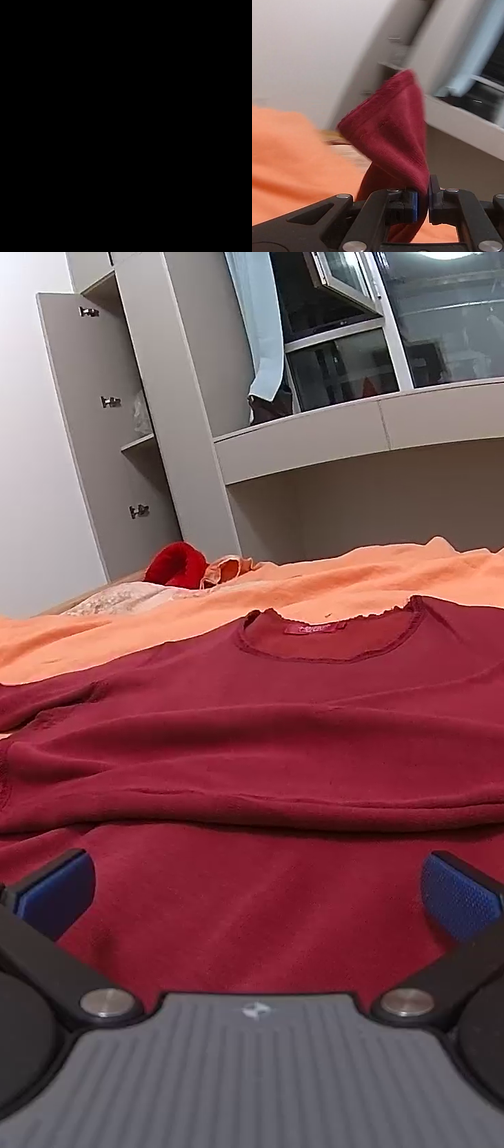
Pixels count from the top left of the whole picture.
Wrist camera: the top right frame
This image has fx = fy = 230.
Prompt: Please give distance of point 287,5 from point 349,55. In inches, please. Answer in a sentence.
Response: The straight-line distance between point 287,5 and point 349,55 is 28.8 inches.

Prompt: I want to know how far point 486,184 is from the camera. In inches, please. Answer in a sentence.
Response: Seen from the camera, point 486,184 lies at a depth of 80.9 inches.

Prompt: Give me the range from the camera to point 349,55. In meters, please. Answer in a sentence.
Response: Point 349,55 is at a depth of 1.844 meters.

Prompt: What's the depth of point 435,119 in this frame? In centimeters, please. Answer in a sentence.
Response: The distance between the lens and point 435,119 is 185.9 centimeters.

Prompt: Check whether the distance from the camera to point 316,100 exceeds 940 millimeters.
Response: Yep.

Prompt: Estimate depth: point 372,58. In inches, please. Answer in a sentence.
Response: The distance from the camera to point 372,58 is 81.2 inches.

